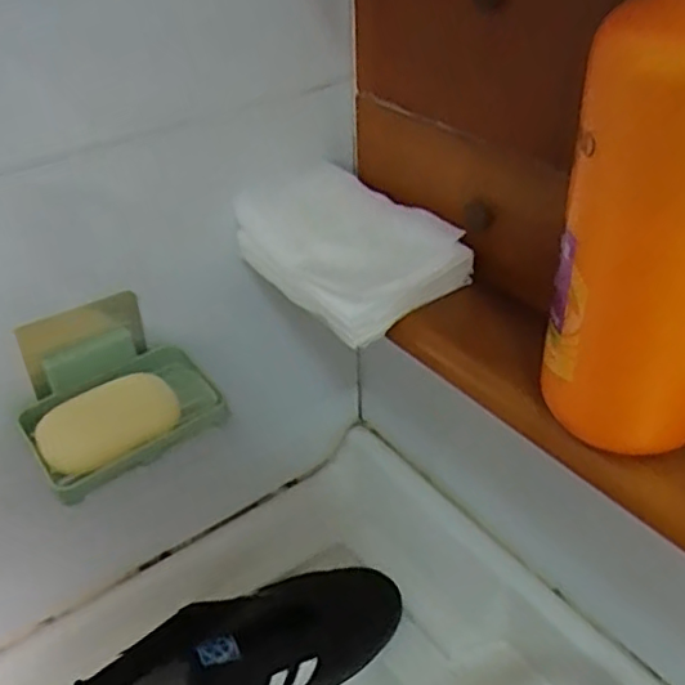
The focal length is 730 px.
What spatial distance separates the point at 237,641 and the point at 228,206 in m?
0.367

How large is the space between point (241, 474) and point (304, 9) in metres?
0.425

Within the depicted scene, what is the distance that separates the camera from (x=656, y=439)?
1.154 feet

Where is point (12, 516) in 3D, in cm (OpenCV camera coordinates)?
(-26.6, 14.1, 58.9)

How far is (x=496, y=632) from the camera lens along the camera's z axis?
655 millimetres

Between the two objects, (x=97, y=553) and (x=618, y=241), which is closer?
(x=618, y=241)

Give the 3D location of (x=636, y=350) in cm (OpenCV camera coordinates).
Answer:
(13.0, 0.4, 32.4)

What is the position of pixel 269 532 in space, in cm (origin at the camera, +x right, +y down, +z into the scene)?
(-7.4, 19.3, 74.2)

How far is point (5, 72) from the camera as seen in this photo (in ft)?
1.383

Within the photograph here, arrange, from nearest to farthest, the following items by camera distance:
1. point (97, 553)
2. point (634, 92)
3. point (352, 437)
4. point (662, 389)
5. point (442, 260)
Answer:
point (634, 92), point (662, 389), point (442, 260), point (97, 553), point (352, 437)

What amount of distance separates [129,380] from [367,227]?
0.204m

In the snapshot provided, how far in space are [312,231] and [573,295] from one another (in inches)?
9.31

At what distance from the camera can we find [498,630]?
65.5cm

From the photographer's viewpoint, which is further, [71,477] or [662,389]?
[71,477]

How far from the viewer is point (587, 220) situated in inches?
12.05

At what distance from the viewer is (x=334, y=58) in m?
0.548

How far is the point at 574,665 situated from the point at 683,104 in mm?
499

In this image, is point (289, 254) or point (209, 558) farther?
point (209, 558)

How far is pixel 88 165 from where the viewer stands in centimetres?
50.6

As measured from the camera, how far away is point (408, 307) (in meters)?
0.473

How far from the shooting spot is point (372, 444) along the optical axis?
0.772 meters

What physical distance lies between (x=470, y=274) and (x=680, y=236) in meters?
0.215

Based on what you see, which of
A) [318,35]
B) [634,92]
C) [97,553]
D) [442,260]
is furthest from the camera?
[97,553]
